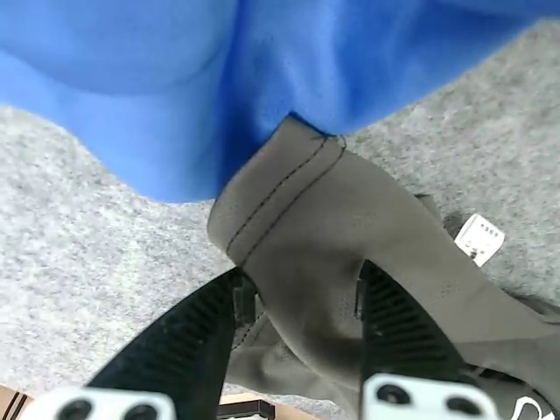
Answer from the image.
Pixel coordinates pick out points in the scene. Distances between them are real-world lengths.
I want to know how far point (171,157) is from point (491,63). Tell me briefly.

About 9.0 centimeters, straight-line.

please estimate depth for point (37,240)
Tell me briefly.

It's about 15.3 centimeters away.

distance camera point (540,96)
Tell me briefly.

Around 11.5 centimeters.

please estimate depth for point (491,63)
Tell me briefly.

10.9 centimeters.

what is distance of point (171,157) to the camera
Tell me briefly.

Approximately 8.8 centimeters.

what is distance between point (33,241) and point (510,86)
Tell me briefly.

Roughly 17.1 centimeters in a straight line.

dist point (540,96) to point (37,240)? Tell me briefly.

Around 17.8 centimeters, point to point.

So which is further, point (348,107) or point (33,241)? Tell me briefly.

Probably point (33,241).

